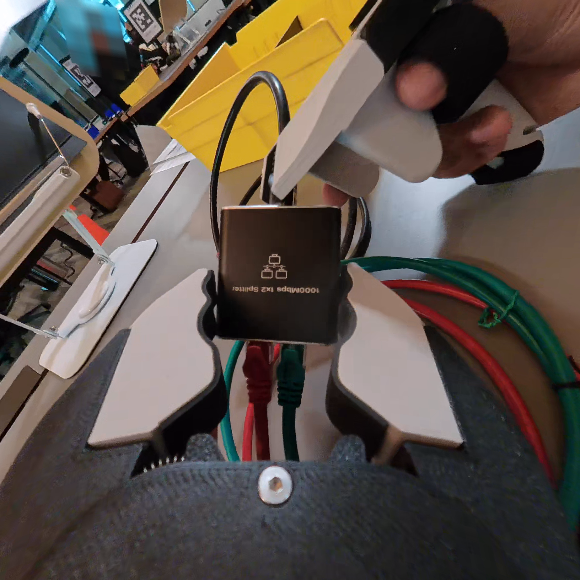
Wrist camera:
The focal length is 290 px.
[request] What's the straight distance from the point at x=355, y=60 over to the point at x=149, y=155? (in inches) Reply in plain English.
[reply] The actual distance between the point at x=355, y=60 and the point at x=149, y=155 is close to 115.6 in.
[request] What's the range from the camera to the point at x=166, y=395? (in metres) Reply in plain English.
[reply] Along the camera's viewing axis, the point at x=166, y=395 is 0.069 m out.
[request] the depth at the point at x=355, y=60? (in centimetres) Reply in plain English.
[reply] The point at x=355, y=60 lies at roughly 9.6 cm from the camera.
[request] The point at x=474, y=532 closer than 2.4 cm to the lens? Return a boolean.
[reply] false
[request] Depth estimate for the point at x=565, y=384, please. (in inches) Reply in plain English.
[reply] The z-distance from the camera to the point at x=565, y=384 is 4.6 in.
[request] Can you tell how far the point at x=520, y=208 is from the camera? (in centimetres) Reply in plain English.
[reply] In camera coordinates, the point at x=520, y=208 has a depth of 17.1 cm.
